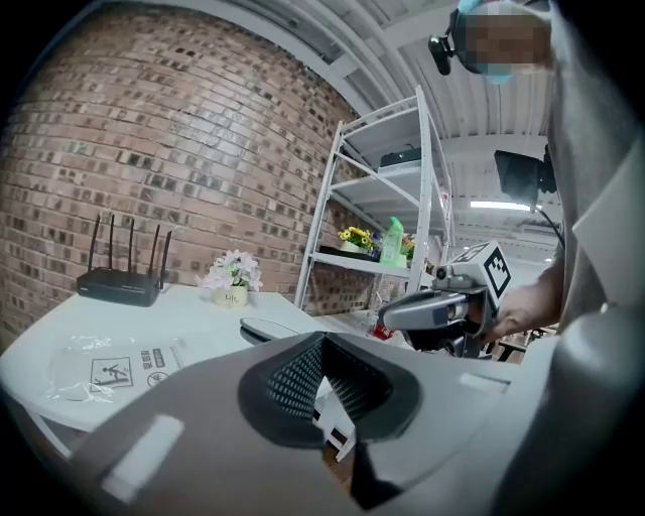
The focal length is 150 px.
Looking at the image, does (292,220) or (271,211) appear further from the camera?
(292,220)

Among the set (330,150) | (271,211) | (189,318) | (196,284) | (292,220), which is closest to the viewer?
(189,318)

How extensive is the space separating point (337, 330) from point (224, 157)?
1.078 m

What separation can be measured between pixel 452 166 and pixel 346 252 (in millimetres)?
2839

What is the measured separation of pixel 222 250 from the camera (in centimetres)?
61.2

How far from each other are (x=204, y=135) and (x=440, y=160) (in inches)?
54.63

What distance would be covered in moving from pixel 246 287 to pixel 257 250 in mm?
245

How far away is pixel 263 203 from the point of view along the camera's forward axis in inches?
27.89

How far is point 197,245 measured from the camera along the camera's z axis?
0.539 metres

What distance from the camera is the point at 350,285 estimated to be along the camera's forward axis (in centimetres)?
125.9

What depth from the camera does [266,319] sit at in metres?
0.471

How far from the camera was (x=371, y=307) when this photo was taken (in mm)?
1531

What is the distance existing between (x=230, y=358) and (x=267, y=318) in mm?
467

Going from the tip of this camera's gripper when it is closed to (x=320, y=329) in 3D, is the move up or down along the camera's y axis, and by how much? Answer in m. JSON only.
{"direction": "down", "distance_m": 0.203}

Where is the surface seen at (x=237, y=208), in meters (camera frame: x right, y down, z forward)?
(-0.388, -0.224, 0.631)

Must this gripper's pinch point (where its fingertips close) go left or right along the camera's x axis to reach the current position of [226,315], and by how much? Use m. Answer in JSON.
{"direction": "left", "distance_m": 0.308}

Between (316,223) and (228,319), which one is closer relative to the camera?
(228,319)

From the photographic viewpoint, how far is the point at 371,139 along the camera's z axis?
0.857 meters

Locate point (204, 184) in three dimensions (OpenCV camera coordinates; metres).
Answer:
(-0.502, -0.307, 0.518)

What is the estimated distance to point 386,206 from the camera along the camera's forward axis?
937 mm

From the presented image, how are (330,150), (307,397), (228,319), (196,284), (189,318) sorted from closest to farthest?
(307,397), (189,318), (228,319), (196,284), (330,150)

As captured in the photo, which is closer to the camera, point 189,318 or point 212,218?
point 189,318

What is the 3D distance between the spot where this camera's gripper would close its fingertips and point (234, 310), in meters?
0.491

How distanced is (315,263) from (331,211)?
1.218 ft

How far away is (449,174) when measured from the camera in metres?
2.094

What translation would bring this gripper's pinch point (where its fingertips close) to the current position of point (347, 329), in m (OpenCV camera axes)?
(0.153, 0.404, 0.786)

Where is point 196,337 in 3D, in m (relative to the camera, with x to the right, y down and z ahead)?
(-0.292, 0.188, 0.268)
